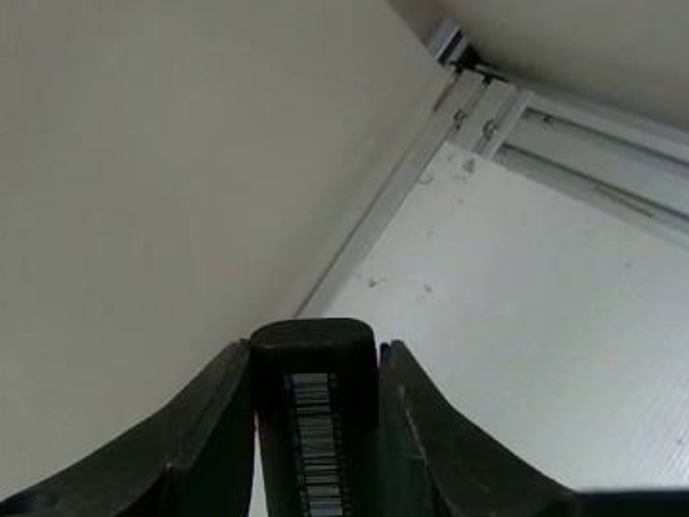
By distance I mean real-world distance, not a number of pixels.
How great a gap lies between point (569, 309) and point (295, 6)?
0.787 ft

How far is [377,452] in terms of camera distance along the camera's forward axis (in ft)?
0.455

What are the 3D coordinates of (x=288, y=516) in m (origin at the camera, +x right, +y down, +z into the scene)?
(-0.011, 0.049, 0.143)

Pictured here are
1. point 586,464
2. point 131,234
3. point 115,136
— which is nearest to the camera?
point 586,464

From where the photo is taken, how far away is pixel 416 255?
50.6 cm

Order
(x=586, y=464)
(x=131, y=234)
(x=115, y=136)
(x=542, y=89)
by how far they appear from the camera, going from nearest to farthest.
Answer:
1. (x=586, y=464)
2. (x=115, y=136)
3. (x=131, y=234)
4. (x=542, y=89)

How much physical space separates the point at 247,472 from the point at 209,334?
41.4 cm

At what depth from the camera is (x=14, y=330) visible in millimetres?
436

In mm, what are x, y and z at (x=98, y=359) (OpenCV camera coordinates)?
(-156, 64, 479)

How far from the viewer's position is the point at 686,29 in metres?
0.358

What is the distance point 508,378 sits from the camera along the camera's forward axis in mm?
431

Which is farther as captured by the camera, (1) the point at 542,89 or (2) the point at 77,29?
(1) the point at 542,89

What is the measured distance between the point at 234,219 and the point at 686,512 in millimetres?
472

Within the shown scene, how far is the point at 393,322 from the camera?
49.4cm

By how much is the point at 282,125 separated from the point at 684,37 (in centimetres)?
23.9

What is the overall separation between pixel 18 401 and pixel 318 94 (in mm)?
267

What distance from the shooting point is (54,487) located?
8.0 centimetres

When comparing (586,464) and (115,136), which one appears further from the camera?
(115,136)

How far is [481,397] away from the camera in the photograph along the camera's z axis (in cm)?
43.6

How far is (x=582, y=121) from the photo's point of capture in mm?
491

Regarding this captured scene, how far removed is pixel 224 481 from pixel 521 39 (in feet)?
1.462

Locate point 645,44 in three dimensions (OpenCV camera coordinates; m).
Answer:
(0.158, -0.112, 0.395)

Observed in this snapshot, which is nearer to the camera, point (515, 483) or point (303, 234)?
point (515, 483)
